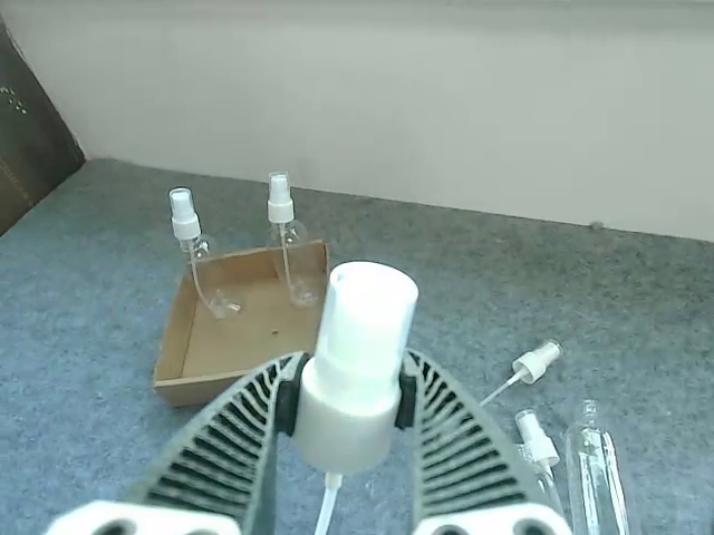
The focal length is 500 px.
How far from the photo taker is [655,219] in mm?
506

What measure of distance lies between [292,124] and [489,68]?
0.782 ft

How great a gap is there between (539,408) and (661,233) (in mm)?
242

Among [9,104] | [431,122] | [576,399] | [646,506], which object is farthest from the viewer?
[9,104]

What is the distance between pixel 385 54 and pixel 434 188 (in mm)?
162

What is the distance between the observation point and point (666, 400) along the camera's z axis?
400 millimetres

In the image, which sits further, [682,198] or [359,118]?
[359,118]

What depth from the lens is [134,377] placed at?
493mm

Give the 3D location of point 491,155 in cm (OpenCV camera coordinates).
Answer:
(12.6, -11.7, 52.0)

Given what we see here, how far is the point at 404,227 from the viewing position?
583 millimetres

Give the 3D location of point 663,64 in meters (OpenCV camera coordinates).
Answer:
(0.233, -0.162, 0.399)

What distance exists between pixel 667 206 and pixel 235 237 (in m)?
0.471

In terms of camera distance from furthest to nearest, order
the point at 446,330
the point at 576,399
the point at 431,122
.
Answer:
the point at 431,122 → the point at 446,330 → the point at 576,399

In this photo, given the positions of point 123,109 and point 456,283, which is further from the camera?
point 123,109

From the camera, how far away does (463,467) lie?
90mm

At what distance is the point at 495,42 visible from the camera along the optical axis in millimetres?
434

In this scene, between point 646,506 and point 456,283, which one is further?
point 456,283

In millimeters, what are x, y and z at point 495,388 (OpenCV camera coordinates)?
(108, 102, 429)

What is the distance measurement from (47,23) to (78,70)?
0.202 ft

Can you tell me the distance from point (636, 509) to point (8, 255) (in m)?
0.748

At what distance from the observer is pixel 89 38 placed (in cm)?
60.4

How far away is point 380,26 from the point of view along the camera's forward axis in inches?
18.10

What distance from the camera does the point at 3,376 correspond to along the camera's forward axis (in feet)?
1.692
